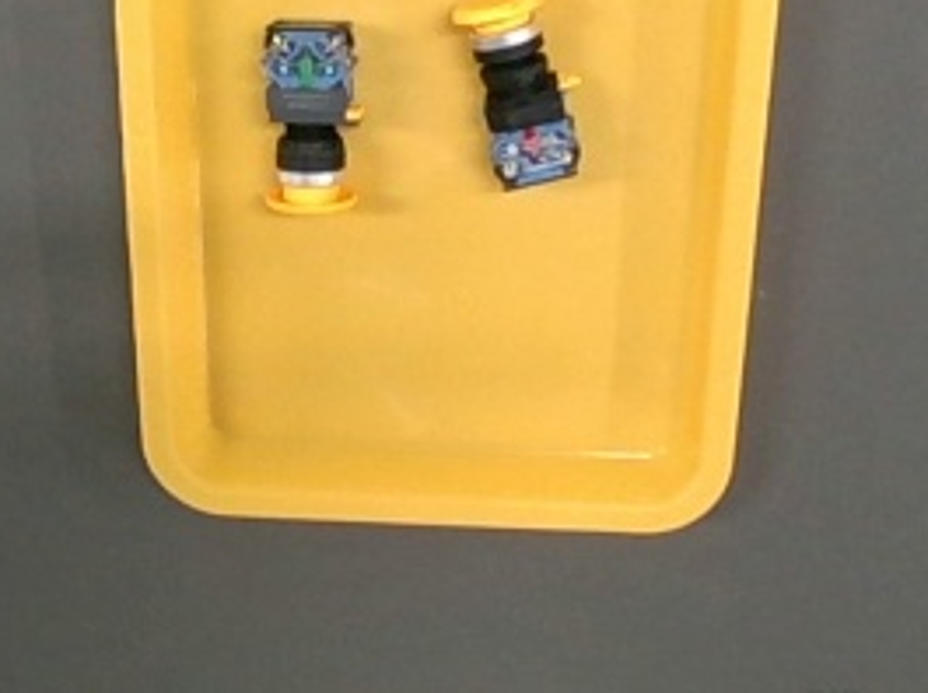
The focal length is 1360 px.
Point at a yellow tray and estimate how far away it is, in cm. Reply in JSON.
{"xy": [446, 351], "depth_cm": 62.3}
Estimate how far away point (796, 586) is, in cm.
65.5
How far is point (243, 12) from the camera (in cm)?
57.5
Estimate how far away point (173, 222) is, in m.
0.588
